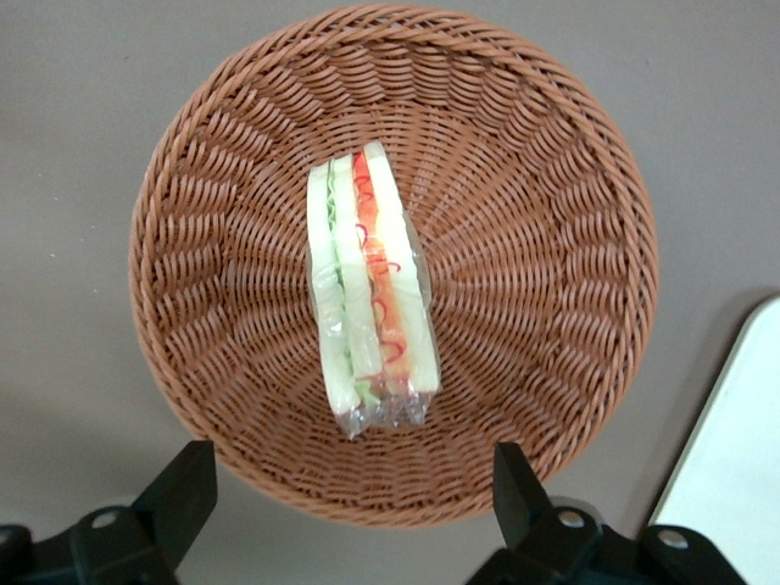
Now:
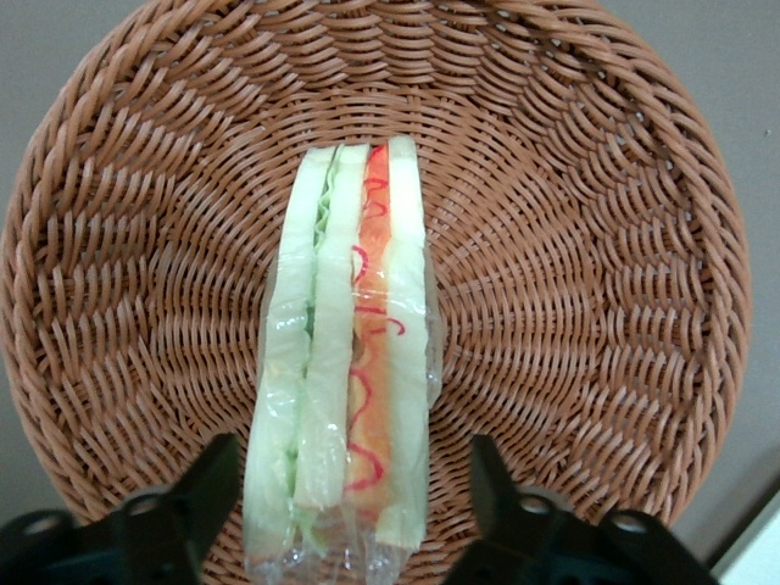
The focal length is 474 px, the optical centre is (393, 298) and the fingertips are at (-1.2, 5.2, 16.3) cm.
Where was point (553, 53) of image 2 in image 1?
[458, 58]
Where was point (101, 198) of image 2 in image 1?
[182, 239]
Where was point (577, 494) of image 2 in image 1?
[569, 368]
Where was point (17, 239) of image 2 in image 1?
[139, 279]
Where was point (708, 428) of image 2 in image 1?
[644, 292]
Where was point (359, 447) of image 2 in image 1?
[386, 341]
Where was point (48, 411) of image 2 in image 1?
[184, 391]
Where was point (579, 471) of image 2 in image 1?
[568, 352]
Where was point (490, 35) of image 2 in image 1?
[413, 57]
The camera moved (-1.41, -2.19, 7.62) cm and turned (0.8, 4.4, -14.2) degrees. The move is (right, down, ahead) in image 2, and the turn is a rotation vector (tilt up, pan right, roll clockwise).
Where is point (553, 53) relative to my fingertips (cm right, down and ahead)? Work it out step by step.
Same point in image 1: (458, 58)
Lens distortion: small
Without the rotation = (458, 58) rotated by (-0.8, -4.4, 14.2) degrees = (476, 87)
Disparity in x = 476 - 553 = -77 px
Pixels from centre = 476 - 393 = 83 px
Depth = (focal length * move right - pixels from centre * move ahead) / disparity = (474 * (-1.41) - 83 * 7.62) / (-77) = (-668.34 - 632.46) / (-77) = -1300.8 / (-77) = 16.9 cm
Right of the camera = (x - centre x) * depth / focal length = (553 - 393) * 16.9 / 474 = 5.7 cm
Down from the camera = (y - centre y) * depth / focal length = (53 - 298) * 16.9 / 474 = -8.7 cm
From the fingertips = (right, down, depth) - fingertips = (5.7, -8.7, 16.9) - (-1.2, 5.2, 16.3) = (6.9, -13.9, 0.6) cm
Would the fingertips close on that exact spot? no
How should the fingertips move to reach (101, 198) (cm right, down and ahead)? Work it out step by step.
Same point in image 1: (182, 239)
Lens distortion: small
Without the rotation = (182, 239) rotated by (-0.8, -4.4, 14.2) degrees = (159, 187)
Disparity in x = 159 - 101 = 58 px
Pixels from centre = 159 - 393 = -234 px
Depth = (focal length * move right - pixels from centre * move ahead) / disparity = (474 * (-1.41) - (-234) * 7.62) / 58 = (-668.34 - (-1783.08)) / 58 = 1114.74 / 58 = 19.2 cm
Right of the camera ≈ -12.0 cm
Down from the camera ≈ -4.1 cm
From the fingertips = (right, down, depth) - fingertips = (-12.0, -4.1, 19.2) - (-1.2, 5.2, 16.3) = (-10.8, -9.3, 2.9) cm
Would the fingertips close on that exact spot? no
